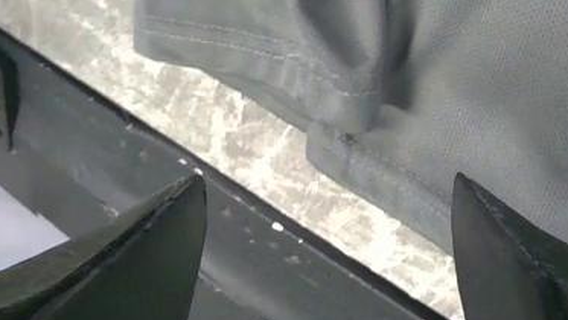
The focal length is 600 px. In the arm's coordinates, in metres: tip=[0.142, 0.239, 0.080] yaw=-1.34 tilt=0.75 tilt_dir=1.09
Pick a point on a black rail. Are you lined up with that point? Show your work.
Black rail: at (305, 319)
Spot straight below the gripper: (456, 102)
Offset right in the image ≈ -0.068 m
Offset up in the image ≈ -0.127 m
Image right, in the arm's axes = (cos(yaw), sin(yaw)) = (cos(-1.34), sin(-1.34)) = (0.229, -0.973)
Image up, in the arm's axes = (-sin(yaw), cos(yaw)) = (0.973, 0.229)
Move = offset right × image right + offset up × image up = -0.068 × (0.229, -0.973) + (-0.127) × (0.973, 0.229) = (-0.139, 0.037) m
New position = tip + move = (0.142, 0.239) + (-0.139, 0.037) = (0.003, 0.276) m
Distance to move = √((-0.139)² + 0.037²) = 0.144 m
Lined up (within 0.02 m)? 0.144 ≥ 0.02, so no
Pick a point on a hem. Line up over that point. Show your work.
Hem: at (367, 121)
Spot straight below the gripper: (456, 102)
Offset right in the image ≈ -0.033 m
Offset up in the image ≈ -0.013 m
Image right, in the arm's axes = (cos(yaw), sin(yaw)) = (cos(-1.34), sin(-1.34)) = (0.229, -0.973)
Image up, in the arm's axes = (-sin(yaw), cos(yaw)) = (0.973, 0.229)
Move = offset right × image right + offset up × image up = -0.033 × (0.229, -0.973) + (-0.013) × (0.973, 0.229) = (-0.020, 0.029) m
New position = tip + move = (0.142, 0.239) + (-0.020, 0.029) = (0.122, 0.268) m
Distance to move = √((-0.020)² + 0.029²) = 0.035 m
Lined up before moving (within 0.02 m)? 0.035 ≥ 0.02, so no
